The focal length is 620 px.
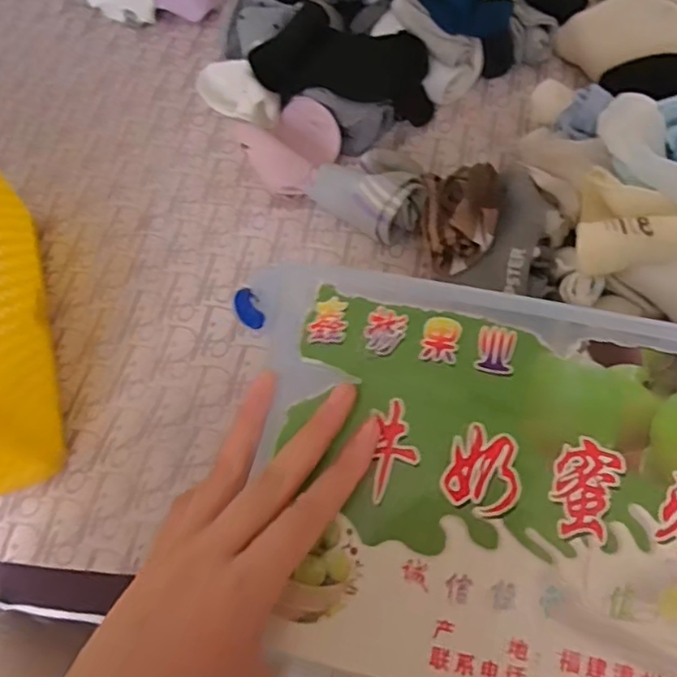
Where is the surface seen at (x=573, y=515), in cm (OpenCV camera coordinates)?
(10.2, 7.6, 26.6)

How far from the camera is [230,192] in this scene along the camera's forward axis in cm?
57.7

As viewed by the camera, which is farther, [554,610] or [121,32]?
[121,32]

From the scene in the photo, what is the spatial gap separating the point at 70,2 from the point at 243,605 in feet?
2.355

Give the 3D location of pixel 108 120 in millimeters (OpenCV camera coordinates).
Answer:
(-231, -221, 630)

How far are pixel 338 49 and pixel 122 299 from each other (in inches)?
11.81

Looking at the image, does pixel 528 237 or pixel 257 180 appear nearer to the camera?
pixel 528 237

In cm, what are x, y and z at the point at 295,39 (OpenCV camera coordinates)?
(-3.9, -27.9, 56.2)

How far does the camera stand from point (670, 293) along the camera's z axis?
45.9 cm

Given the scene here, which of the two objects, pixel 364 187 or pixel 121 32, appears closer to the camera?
pixel 364 187

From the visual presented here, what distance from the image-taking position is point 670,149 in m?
0.431

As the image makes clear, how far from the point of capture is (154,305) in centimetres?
54.4

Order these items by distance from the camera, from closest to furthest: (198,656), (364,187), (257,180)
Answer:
(198,656), (364,187), (257,180)

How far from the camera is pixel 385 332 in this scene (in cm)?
29.7

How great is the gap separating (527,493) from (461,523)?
0.032m

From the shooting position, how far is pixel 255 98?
55.3cm

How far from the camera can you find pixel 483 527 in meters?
0.272

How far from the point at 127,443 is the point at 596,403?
355 millimetres

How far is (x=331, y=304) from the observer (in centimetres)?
30.5

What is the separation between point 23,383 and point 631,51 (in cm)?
57.1

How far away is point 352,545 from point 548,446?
97 millimetres

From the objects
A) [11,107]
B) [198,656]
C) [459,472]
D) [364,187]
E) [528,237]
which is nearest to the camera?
[198,656]

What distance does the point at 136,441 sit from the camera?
493 millimetres
